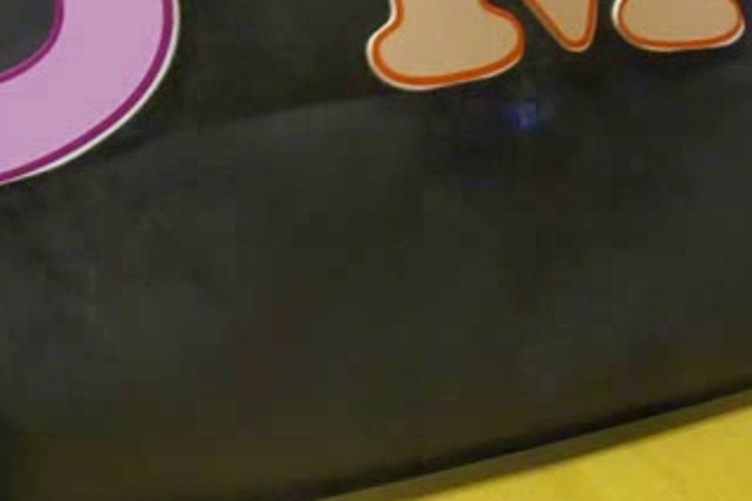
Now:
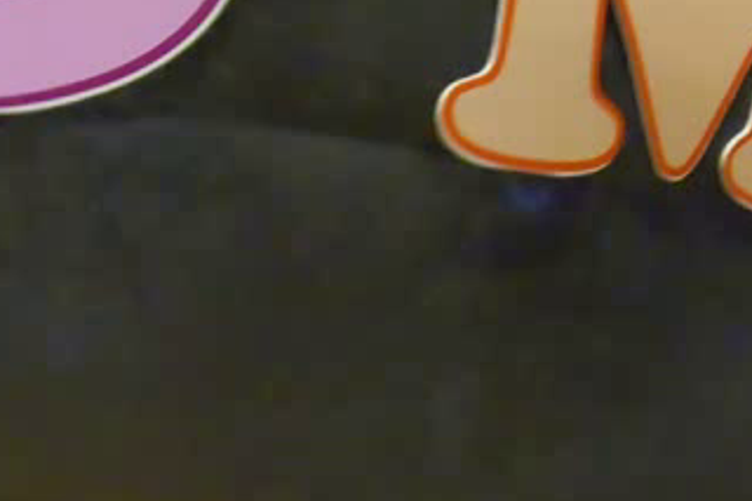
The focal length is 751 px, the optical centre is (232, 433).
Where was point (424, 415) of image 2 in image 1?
[470, 309]
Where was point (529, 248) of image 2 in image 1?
[492, 146]
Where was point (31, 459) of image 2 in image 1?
[167, 450]
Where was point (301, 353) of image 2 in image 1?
[351, 289]
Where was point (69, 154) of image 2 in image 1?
[104, 188]
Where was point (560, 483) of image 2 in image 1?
[609, 332]
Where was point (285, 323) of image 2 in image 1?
[328, 268]
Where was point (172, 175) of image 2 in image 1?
[191, 179]
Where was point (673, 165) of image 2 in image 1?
[575, 39]
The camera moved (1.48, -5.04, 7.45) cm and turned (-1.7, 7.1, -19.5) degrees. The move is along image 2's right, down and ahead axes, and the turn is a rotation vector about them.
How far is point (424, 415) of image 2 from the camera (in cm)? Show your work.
In image 1: (470, 309)
Lens distortion: too large to triangulate
Estimated depth ≈ 44.6 cm
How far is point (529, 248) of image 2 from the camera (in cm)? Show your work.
In image 1: (492, 146)
Lens distortion: too large to triangulate
Estimated depth ≈ 38.7 cm
